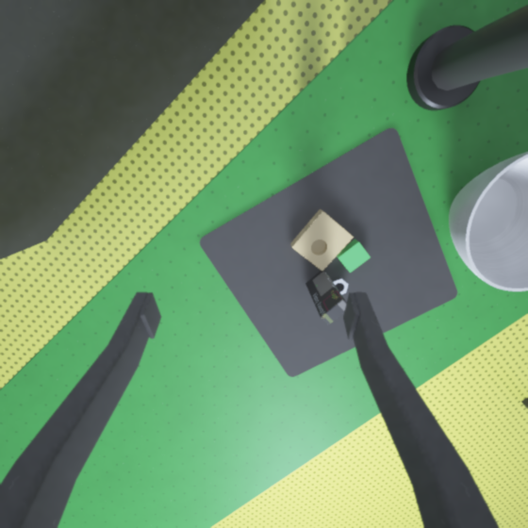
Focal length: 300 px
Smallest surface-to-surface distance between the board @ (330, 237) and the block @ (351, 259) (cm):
0.5
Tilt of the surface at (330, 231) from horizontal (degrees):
0
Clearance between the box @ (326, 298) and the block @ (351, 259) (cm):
2.9
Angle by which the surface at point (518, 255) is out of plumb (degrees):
25
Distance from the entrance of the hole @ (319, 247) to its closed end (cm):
1.2
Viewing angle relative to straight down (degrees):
20
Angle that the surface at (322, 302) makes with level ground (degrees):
90
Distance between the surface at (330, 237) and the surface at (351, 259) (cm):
5.0
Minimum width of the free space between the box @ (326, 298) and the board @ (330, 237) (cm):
0.5
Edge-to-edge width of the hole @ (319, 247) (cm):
2.4
